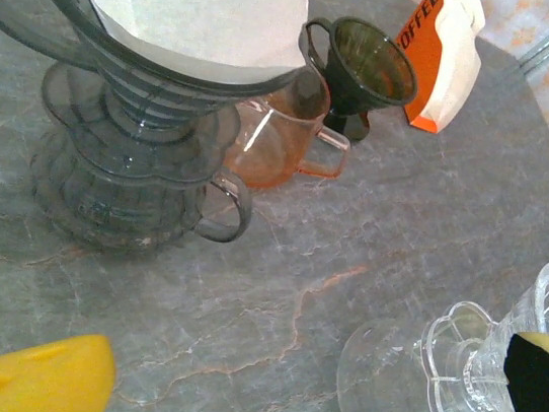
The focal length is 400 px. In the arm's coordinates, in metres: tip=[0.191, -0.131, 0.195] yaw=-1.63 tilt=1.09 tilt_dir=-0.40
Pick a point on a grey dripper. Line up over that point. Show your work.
Grey dripper: at (146, 88)
Where the gripper would land: (140, 406)
Gap right in the picture ≈ -0.049 m
Gap up in the picture ≈ 0.094 m
Picture right, in the arm's axes = (cos(yaw), sin(yaw)) = (cos(-1.63), sin(-1.63)) = (-0.059, -0.998)
Picture up, in the arm's axes = (-sin(yaw), cos(yaw)) = (0.998, -0.059)
Move = gap right × picture right + gap up × picture up = -0.049 × (-0.059, -0.998) + 0.094 × (0.998, -0.059) = (0.097, 0.043) m
New position = tip + move = (0.191, -0.131) + (0.097, 0.043) = (0.288, -0.088) m
Distance to move = √(0.097² + 0.043²) = 0.106 m
Lined up before the move (within 0.02 m)? 0.106 ≥ 0.02, so no
